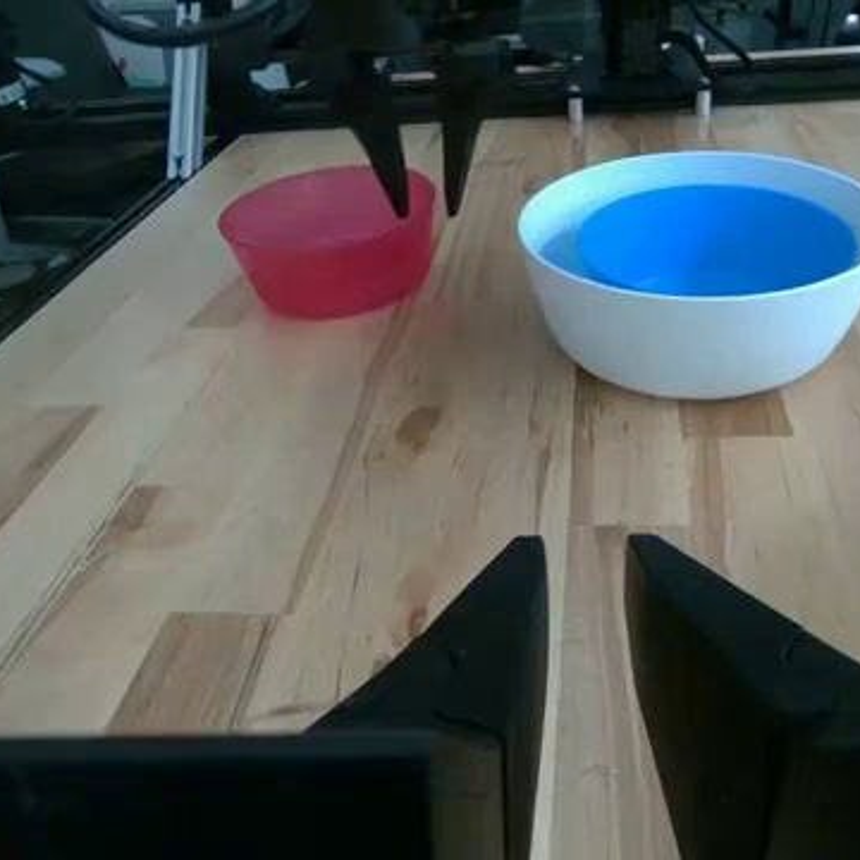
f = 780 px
> Quick one: fingertip distance to the white bowl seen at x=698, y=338 in centimetres?
20.6
